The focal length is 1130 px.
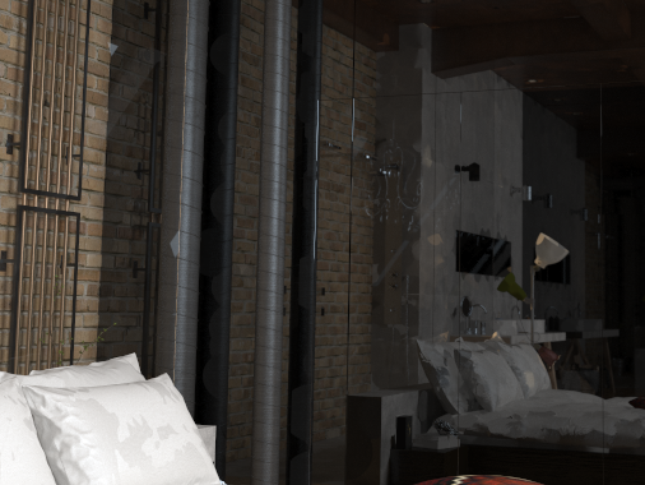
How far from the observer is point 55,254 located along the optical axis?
410 cm

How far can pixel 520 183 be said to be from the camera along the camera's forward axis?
512 centimetres

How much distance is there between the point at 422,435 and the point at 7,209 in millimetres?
2290

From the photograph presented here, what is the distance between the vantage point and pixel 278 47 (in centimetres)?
544

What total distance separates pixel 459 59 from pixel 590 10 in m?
0.65

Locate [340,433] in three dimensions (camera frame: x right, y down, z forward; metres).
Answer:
(0.09, 0.90, 5.43)

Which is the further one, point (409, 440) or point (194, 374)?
point (194, 374)

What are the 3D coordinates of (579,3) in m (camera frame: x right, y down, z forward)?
(1.17, -1.09, 5.05)

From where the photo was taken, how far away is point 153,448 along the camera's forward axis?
3.54 metres

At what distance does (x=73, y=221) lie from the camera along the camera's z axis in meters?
4.19

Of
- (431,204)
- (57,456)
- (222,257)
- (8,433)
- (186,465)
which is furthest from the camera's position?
(222,257)

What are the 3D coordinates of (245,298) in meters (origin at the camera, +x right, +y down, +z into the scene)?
(-0.38, 0.27, 5.70)

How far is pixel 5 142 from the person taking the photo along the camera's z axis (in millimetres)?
3858

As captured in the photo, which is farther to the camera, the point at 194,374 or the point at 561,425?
the point at 194,374

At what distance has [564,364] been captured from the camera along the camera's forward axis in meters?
4.99

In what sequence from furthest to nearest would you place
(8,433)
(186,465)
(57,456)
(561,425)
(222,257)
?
(222,257) → (561,425) → (186,465) → (57,456) → (8,433)

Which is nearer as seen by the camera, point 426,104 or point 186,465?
point 186,465

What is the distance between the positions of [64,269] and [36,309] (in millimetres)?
201

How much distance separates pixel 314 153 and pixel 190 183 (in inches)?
24.7

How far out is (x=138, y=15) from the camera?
4.55m

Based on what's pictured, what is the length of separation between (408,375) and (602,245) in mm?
1089

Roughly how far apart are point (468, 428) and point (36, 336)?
208 centimetres

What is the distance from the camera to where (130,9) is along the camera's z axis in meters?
4.50
